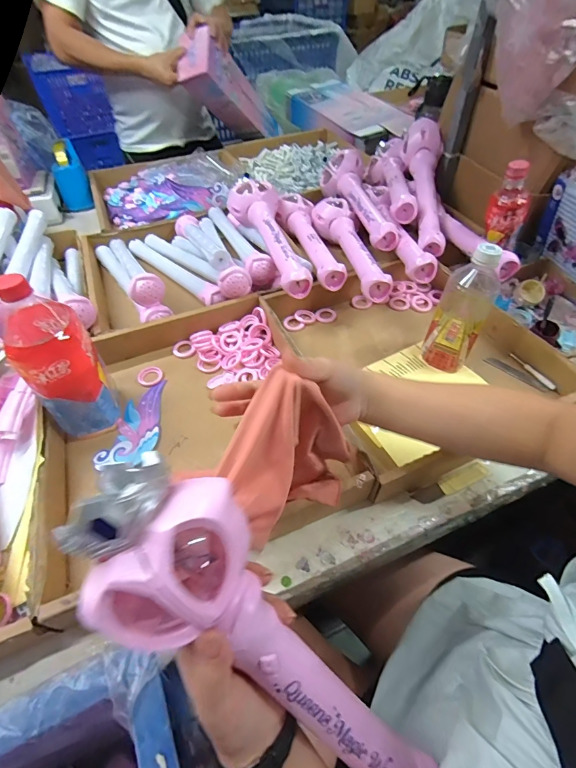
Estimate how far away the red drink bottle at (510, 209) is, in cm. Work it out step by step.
Edge pixels: (527, 161), (489, 242)
Physical size ≈ 15.1 cm
Apparent size = √((527 - 489)² + (242 - 161)²) = 89 px
Focal length ≈ 370 px
Distance from the camera = focal length · physical size / apparent size = 370 · 15.1 / 89 = 62.8 cm
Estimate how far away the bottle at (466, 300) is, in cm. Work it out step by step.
Edge pixels: (494, 245), (433, 367)
Physical size ≈ 19.5 cm
Apparent size = √((494 - 433)² + (367 - 245)²) = 136 px
Distance from the camera = focal length · physical size / apparent size = 370 · 19.5 / 136 = 53.1 cm
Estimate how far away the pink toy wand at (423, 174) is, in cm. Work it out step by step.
Edge pixels: (422, 117), (426, 251)
Physical size ≈ 26.5 cm
Apparent size = √((426 - 422)² + (251 - 117)²) = 134 px
Distance from the camera = focal length · physical size / apparent size = 370 · 26.5 / 134 = 73.2 cm
